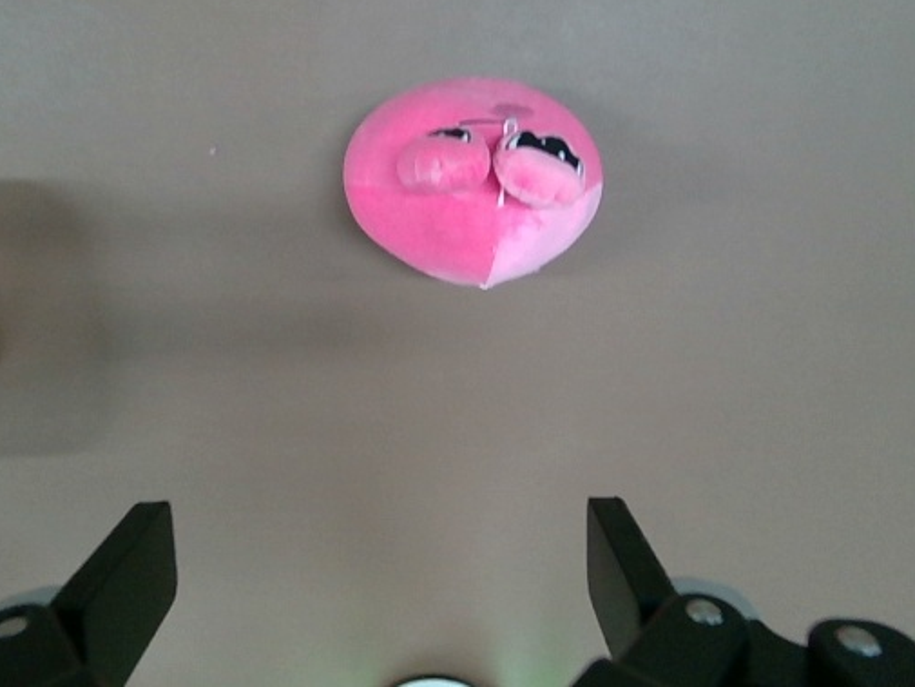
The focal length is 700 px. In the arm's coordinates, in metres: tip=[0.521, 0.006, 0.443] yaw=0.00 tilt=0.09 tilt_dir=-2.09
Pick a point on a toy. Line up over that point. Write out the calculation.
Toy: at (471, 183)
Where the gripper would land: (429, 247)
Gap right in the image ≈ 0.028 m
Gap up in the image ≈ 0.050 m
Image right, in the arm's axes = (cos(yaw), sin(yaw)) = (cos(0.00), sin(0.00)) = (1.000, 0.000)
Image up, in the arm's axes = (-sin(yaw), cos(yaw)) = (0.000, 1.000)
Move = gap right × image right + gap up × image up = 0.028 × (1.000, 0.000) + 0.050 × (0.000, 1.000) = (0.028, 0.050) m
New position = tip + move = (0.521, 0.006) + (0.028, 0.050) = (0.549, 0.056) m
Length of the move = √(0.028² + 0.050²) = 0.057 m
Lined up before moving (within 0.02 m)? 0.057 ≥ 0.02, so no
